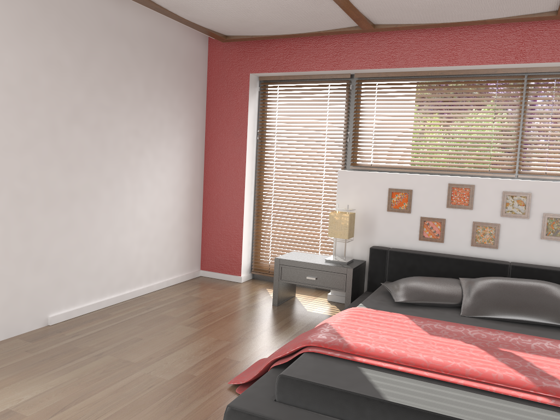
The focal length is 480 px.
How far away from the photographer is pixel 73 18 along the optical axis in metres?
3.44

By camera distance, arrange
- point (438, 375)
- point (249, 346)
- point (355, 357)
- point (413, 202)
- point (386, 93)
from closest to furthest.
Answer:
1. point (438, 375)
2. point (355, 357)
3. point (249, 346)
4. point (413, 202)
5. point (386, 93)

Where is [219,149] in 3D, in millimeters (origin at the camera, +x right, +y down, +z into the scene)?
(-621, -621, 4982)

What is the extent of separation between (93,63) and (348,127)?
90.0 inches

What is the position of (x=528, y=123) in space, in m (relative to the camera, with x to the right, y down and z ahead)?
(2.04, -0.71, 3.99)

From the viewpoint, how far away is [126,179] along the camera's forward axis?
406 centimetres

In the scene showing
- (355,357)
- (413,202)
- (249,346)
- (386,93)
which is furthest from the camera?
(386,93)

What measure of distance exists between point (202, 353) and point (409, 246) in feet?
6.55

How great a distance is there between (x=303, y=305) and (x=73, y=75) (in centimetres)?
259

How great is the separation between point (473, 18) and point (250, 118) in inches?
87.0

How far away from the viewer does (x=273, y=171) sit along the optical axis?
4.92m

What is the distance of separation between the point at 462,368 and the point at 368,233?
7.07 feet

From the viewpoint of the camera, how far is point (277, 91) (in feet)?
16.2

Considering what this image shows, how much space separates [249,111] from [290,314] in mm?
2055

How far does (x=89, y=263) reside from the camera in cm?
378

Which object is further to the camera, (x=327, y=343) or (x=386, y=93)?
(x=386, y=93)

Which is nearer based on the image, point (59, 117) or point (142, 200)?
point (59, 117)

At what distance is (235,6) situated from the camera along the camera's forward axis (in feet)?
11.3

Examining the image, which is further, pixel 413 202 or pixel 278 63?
pixel 278 63

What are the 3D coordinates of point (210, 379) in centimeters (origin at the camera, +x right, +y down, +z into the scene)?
(-39, 96, 275)

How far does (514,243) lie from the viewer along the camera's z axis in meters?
3.79

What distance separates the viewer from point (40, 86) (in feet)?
10.7

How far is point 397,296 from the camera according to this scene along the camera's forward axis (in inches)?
132
